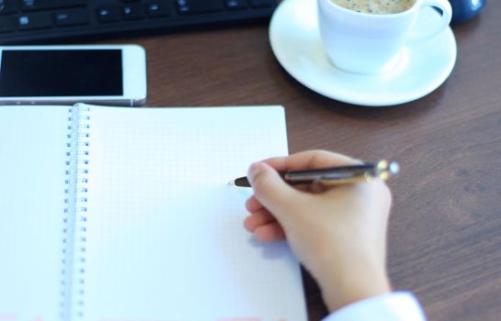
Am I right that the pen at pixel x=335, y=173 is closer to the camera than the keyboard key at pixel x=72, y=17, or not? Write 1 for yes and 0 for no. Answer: 1
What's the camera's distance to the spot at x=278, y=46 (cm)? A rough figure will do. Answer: About 85 cm.
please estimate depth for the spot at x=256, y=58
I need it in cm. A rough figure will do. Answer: About 86 cm.
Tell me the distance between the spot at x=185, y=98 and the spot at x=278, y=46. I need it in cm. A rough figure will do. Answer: About 10 cm.
